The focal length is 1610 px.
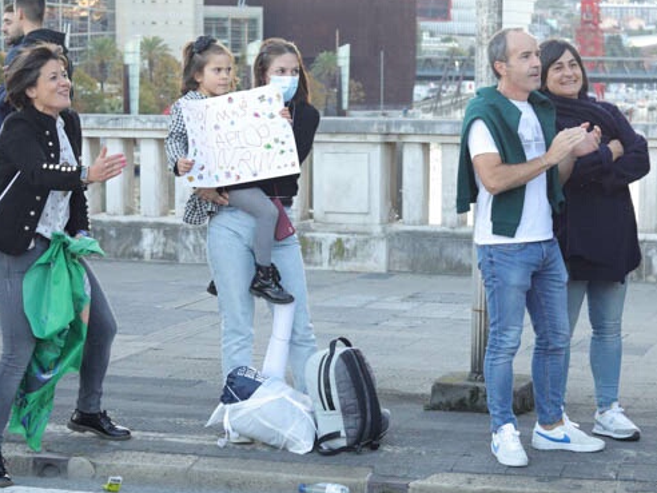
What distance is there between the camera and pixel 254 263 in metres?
7.81

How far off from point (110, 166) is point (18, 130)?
16.2 inches

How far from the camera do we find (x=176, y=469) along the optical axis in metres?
6.86

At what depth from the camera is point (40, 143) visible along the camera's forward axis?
673 centimetres

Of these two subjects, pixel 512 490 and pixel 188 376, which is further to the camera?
pixel 188 376

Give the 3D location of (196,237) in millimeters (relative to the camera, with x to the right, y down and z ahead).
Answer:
(-1176, -83, 14417)

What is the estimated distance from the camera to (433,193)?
14766mm

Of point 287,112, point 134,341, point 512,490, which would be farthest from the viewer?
point 134,341

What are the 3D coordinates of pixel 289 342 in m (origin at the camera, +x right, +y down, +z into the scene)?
(-0.19, 0.47, 7.93)

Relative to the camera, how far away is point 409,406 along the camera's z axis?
8162 millimetres

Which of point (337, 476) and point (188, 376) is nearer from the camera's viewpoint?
point (337, 476)

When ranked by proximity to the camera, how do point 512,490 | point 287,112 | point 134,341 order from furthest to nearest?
point 134,341 > point 287,112 > point 512,490

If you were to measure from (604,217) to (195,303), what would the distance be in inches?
203

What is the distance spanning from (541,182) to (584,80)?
73cm

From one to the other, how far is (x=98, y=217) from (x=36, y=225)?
26.9 ft

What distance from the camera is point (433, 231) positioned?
13602 mm

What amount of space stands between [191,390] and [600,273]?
7.94 ft

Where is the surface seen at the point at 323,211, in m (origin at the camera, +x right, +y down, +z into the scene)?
(-0.04, -0.30, 14.02)

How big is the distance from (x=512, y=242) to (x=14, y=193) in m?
2.10

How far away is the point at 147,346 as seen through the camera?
9974 millimetres

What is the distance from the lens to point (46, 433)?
754cm

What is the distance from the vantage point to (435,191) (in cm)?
1462

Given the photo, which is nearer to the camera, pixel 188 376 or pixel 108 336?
pixel 108 336
